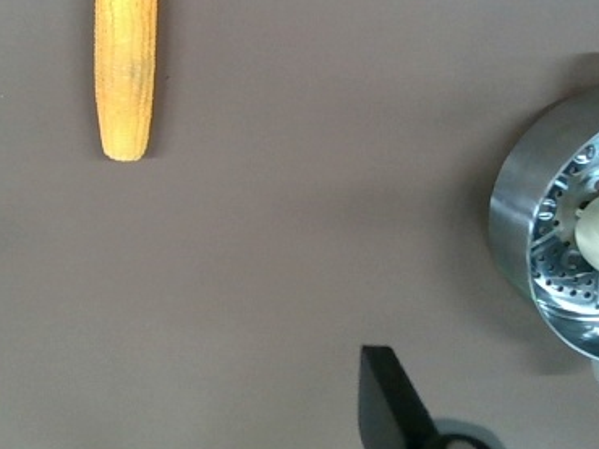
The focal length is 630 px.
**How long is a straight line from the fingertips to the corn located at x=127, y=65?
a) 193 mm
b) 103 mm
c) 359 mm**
c

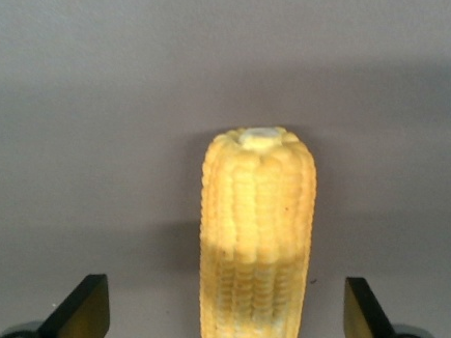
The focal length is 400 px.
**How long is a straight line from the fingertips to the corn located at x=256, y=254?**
17 mm

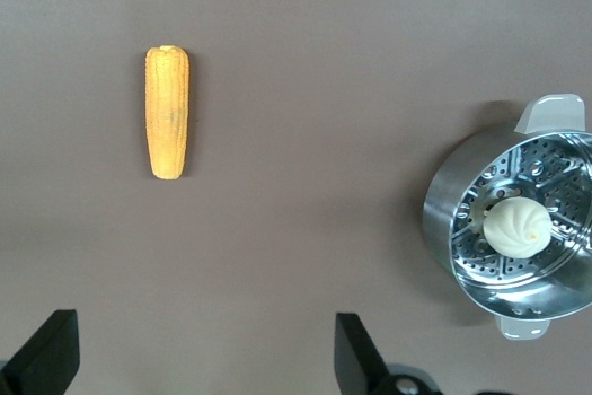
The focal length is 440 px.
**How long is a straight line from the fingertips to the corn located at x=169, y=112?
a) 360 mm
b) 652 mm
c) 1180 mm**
a

